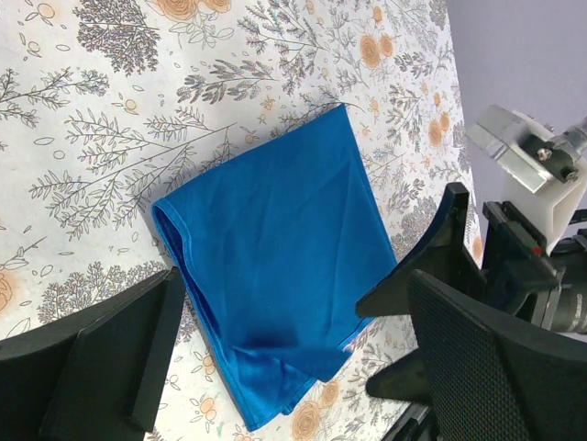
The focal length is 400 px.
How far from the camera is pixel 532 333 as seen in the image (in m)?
0.083

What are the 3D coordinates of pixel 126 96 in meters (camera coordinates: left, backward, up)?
(0.120, -0.285, 0.089)

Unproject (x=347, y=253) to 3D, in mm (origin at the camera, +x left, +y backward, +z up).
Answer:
(-61, -447, -37)

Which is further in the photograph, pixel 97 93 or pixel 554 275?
pixel 97 93

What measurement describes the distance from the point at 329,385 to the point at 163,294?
1.141 ft

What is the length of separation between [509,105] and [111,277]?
688 mm

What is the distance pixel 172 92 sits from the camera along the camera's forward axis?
1.014ft

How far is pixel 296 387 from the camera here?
384mm

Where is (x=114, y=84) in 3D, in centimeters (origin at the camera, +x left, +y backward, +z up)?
(12.6, -27.9, 9.5)

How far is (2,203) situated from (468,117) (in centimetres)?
68.7

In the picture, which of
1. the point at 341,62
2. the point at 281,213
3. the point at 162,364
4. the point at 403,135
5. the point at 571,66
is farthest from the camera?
the point at 571,66

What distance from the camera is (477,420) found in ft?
0.294

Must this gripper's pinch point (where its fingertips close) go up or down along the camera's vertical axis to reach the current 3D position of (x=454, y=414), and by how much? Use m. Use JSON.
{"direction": "down", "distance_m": 0.031}

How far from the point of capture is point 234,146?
1.141 feet

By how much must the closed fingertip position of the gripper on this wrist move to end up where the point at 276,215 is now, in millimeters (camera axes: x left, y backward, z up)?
(16, -227, 25)

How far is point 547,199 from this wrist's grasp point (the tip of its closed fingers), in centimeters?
14.1

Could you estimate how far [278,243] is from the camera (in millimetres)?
377

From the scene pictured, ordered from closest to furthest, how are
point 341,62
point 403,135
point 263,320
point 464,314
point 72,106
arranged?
point 464,314
point 72,106
point 263,320
point 341,62
point 403,135

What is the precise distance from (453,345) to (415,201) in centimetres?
47.7

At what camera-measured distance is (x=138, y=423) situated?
108mm

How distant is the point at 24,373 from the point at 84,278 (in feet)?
0.725

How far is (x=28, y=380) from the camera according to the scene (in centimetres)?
6.5

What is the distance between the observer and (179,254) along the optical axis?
0.964 feet

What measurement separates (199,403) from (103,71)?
10.35 inches

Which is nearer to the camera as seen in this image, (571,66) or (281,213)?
(281,213)

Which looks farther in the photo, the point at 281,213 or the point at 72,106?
the point at 281,213

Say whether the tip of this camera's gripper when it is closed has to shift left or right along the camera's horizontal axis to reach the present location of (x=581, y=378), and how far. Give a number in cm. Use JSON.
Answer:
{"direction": "right", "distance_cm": 4.2}
